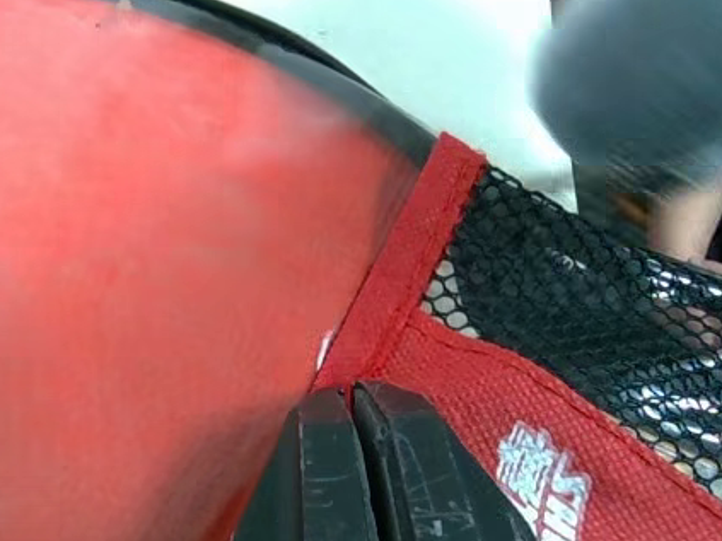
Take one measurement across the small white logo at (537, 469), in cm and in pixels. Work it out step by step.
Real size ≈ 1.8 cm
Edge pixels: (510, 430), (580, 533)
Size in the image = sqrt((580 - 510)^2 + (533 - 430)^2) = 125 px
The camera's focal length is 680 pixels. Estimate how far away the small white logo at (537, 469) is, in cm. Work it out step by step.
Distance from the camera = focal length * real size / size in the image = 680 * 1.8 / 125 = 9.8 cm
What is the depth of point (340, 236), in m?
0.129
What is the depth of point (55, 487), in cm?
9.3
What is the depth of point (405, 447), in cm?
7.6
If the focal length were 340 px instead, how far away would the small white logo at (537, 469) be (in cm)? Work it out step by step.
Distance from the camera = focal length * real size / size in the image = 340 * 1.8 / 125 = 4.9 cm
